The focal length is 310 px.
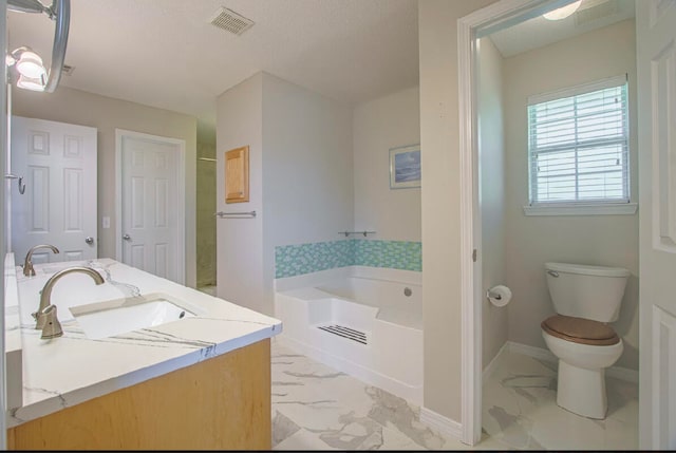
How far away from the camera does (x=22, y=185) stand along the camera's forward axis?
8.26 ft

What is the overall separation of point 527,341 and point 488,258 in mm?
878

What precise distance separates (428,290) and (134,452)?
127 centimetres

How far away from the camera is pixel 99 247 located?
3125 millimetres

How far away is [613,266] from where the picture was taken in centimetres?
201

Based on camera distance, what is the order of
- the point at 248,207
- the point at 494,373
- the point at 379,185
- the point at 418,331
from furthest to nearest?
the point at 379,185 → the point at 248,207 → the point at 494,373 → the point at 418,331

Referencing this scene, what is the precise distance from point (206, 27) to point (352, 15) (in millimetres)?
943

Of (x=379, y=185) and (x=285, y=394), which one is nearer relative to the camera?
(x=285, y=394)

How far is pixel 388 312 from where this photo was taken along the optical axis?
216cm

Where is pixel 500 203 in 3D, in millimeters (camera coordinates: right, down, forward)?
(1209, -173, 2295)

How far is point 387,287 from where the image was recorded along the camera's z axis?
307 centimetres

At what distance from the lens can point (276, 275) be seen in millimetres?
2672

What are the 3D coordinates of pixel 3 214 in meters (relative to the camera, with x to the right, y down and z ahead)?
(-0.48, -0.02, 0.44)

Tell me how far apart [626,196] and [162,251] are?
14.0 ft

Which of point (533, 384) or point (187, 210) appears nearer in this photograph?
point (533, 384)

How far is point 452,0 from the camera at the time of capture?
144 centimetres

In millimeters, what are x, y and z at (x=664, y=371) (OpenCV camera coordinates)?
(1004, 444, 945)

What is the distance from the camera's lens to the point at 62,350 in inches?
28.6

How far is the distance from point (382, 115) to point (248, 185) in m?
1.55

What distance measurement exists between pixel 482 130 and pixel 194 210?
336 cm

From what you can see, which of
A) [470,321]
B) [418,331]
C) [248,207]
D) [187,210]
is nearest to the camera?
[470,321]

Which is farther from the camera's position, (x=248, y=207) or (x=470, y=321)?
(x=248, y=207)

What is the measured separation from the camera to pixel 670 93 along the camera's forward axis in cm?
90
